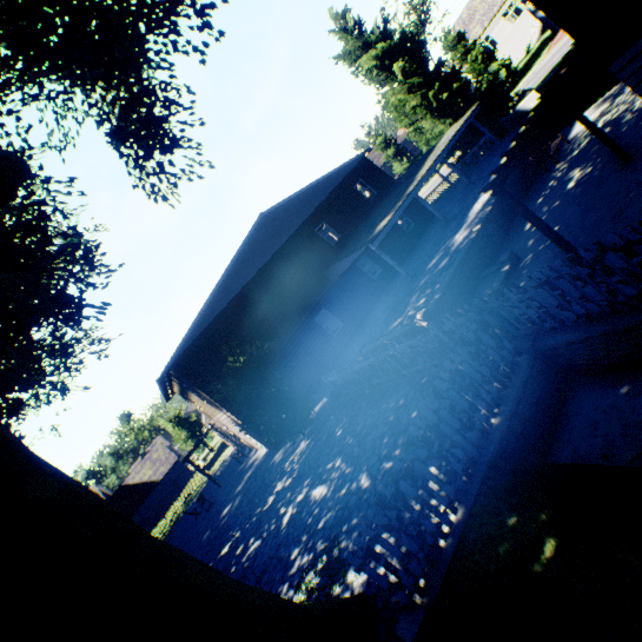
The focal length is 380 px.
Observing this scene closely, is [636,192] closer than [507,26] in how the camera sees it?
Yes

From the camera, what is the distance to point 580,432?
6.31 meters

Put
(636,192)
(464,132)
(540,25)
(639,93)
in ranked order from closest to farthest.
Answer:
(639,93)
(636,192)
(464,132)
(540,25)

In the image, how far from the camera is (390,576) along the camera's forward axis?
6.21 metres

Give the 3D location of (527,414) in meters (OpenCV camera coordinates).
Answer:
(3.54, 1.59, 6.65)

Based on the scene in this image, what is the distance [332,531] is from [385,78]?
2969 cm

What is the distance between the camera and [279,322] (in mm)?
21730

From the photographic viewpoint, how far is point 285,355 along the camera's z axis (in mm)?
21277

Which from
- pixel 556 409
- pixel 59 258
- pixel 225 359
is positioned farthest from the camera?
pixel 225 359

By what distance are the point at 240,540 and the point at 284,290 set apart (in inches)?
507

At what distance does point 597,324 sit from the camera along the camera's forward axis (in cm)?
604

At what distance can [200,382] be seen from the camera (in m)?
19.4

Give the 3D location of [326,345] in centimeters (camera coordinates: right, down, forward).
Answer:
(32, 142, 2225)

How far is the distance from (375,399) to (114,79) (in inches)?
562

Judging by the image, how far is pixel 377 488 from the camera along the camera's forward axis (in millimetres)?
8432

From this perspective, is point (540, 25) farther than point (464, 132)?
Yes

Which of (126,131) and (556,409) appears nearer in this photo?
(556,409)

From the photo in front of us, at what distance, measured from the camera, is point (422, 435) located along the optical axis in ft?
19.7

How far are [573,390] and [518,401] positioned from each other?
4.03 feet

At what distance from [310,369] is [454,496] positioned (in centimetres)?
1587

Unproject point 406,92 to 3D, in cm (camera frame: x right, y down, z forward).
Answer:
(613, -1637, 2652)

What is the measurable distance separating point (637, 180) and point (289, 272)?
1651 centimetres

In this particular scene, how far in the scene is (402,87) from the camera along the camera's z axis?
25868 mm
